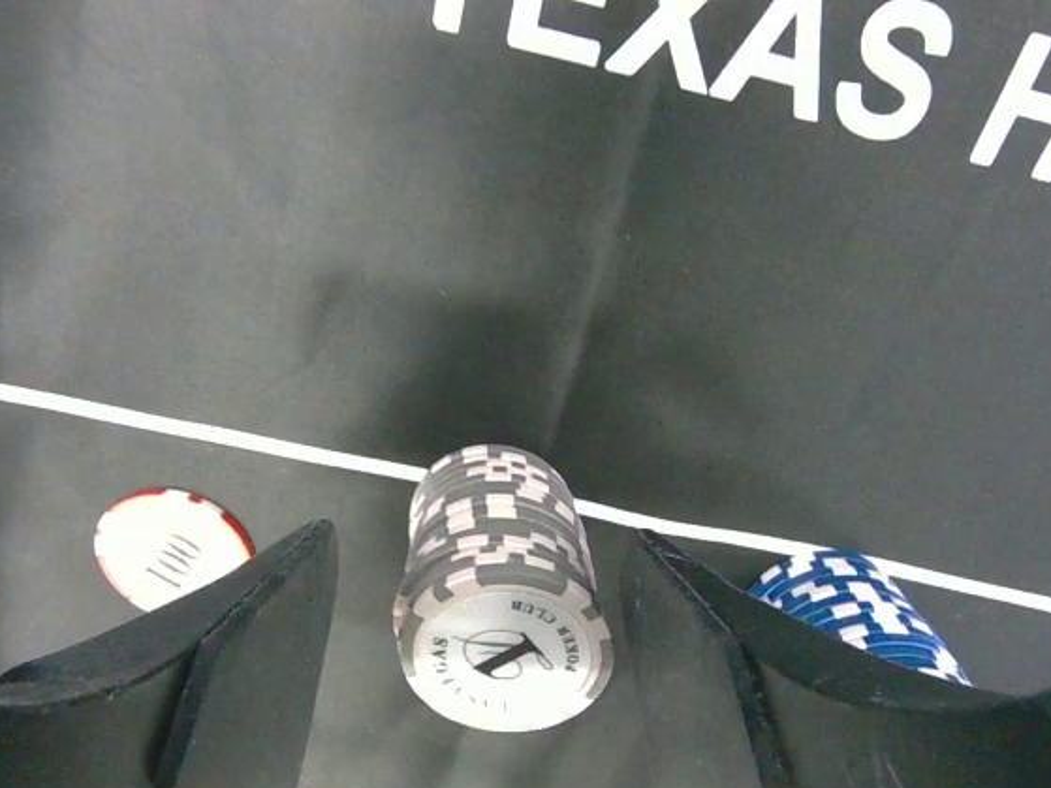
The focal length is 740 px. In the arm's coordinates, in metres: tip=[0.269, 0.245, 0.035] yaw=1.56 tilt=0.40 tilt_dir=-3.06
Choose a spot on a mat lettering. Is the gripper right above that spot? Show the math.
Mat lettering: pixel (798, 76)
Spot straight below the gripper: (477, 542)
Error right in the picture: about 0.058 m
Error up in the picture: about 0.085 m
Picture right, in the arm's axes = (cos(yaw), sin(yaw)) = (cos(1.56), sin(1.56)) = (0.011, 1.000)
Picture up, in the arm's axes = (-sin(yaw), cos(yaw)) = (-1.000, 0.011)
Move = error right * picture right + error up * picture up = 0.058 * (0.011, 1.000) + 0.085 * (-1.000, 0.011) = (-0.084, 0.059) m
New position = tip + move = (0.269, 0.245) + (-0.084, 0.059) = (0.185, 0.304) m
Distance to move = sqrt((-0.084)^2 + 0.059^2) = 0.103 m
Lined up (within 0.02 m)? 0.103 >= 0.02, so no
